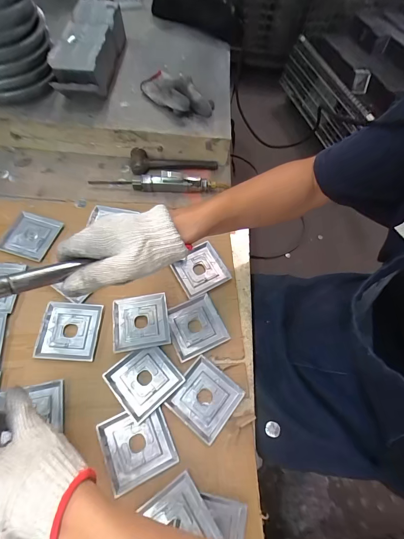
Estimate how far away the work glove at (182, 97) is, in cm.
60.1
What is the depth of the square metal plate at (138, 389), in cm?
42.7
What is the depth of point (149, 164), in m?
0.60
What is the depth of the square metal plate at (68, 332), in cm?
44.9
